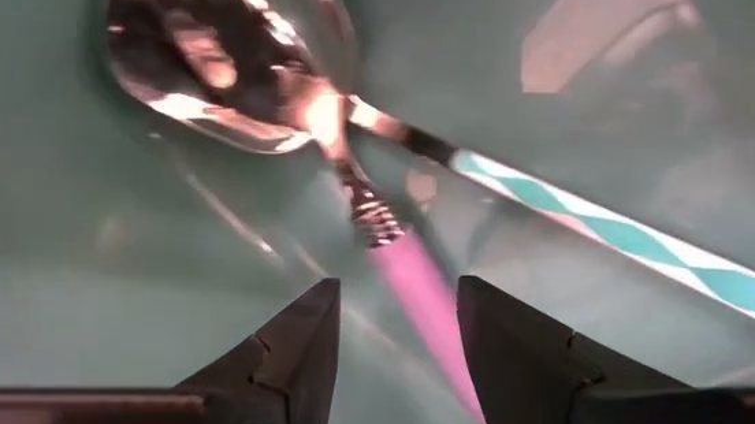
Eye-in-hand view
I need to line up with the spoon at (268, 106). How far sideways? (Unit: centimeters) left: 3
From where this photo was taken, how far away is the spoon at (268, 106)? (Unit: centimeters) 10
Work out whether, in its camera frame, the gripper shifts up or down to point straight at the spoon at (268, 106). up
